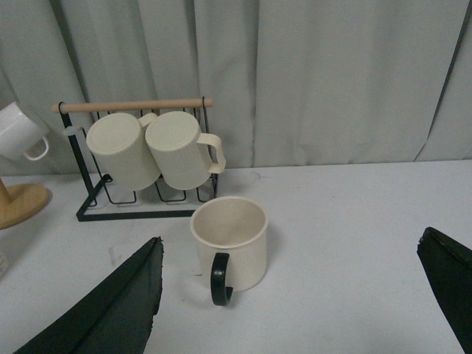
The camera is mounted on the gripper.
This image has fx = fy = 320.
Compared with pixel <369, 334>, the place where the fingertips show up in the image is higher.
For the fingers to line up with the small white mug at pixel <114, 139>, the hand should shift 20cm left.
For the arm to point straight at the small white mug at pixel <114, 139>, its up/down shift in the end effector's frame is 11cm down.
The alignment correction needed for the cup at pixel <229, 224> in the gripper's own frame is 4cm left and 22cm down.
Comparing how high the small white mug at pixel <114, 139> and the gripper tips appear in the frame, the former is higher.
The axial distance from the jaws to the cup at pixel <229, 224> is 27cm.
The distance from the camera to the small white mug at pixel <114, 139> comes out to 42cm.
